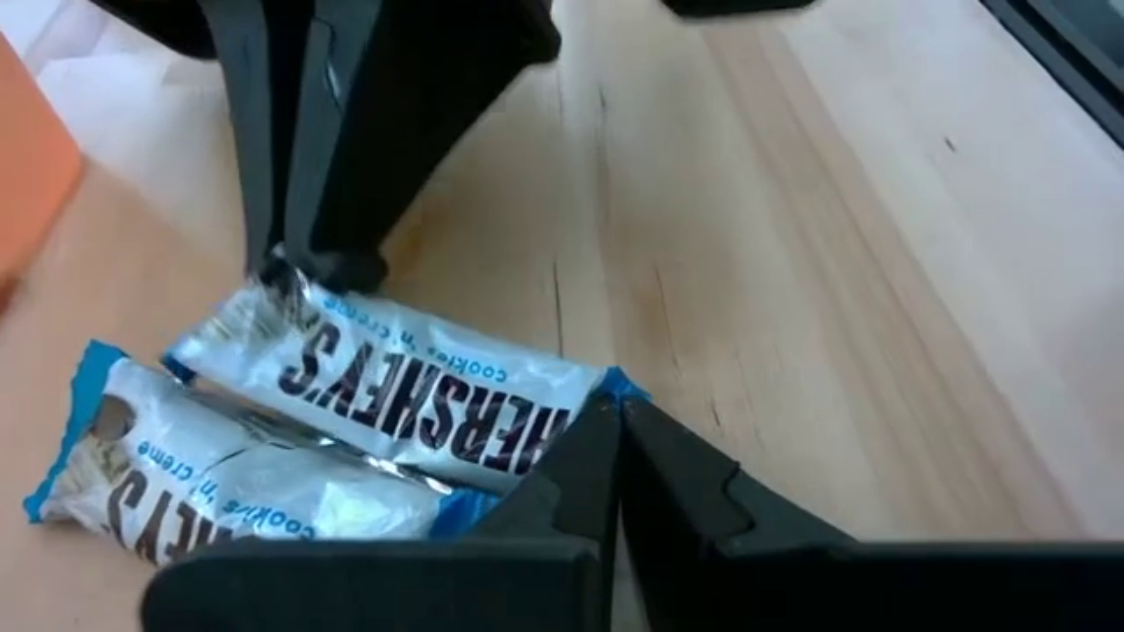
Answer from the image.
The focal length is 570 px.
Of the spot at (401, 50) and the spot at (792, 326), the spot at (401, 50) is higher.
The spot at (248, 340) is 1.9 centimeters above the table.
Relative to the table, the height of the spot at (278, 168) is 3.2 centimeters.
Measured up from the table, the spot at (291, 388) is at 1.5 centimeters.
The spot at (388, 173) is 2.6 centimeters above the table.
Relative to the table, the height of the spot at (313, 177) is 3.2 centimeters.
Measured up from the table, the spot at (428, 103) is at 3.2 centimeters.
